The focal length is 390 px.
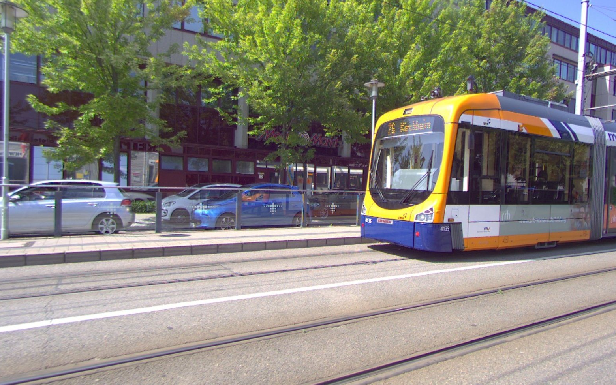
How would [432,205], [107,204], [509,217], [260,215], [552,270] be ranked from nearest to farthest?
[552,270], [432,205], [509,217], [107,204], [260,215]

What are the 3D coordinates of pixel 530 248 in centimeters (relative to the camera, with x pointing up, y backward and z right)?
(-120, -867, 493)

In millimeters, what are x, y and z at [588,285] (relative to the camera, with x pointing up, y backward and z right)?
(-1262, -5541, 3967)

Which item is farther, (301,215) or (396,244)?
(301,215)

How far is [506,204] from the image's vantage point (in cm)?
813

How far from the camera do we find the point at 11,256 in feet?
18.8

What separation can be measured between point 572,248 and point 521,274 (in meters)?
3.77

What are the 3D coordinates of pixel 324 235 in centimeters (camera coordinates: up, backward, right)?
(-91, -870, 37)

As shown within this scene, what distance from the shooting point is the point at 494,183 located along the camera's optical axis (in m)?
8.11

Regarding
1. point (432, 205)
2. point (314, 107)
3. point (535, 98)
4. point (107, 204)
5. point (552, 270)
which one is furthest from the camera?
point (314, 107)

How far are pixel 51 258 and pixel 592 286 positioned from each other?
26.3 feet

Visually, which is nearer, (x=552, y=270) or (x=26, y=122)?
(x=552, y=270)

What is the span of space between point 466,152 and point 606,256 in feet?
11.3

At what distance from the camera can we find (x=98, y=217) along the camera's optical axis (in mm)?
9973

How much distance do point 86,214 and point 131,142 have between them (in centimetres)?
868

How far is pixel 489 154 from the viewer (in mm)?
7896

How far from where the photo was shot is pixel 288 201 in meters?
12.7

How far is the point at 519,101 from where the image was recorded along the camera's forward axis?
8454mm

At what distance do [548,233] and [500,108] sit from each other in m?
3.21

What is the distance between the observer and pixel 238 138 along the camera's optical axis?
22455mm

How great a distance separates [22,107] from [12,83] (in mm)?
1115

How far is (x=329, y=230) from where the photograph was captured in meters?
9.02

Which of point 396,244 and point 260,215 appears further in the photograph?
point 260,215
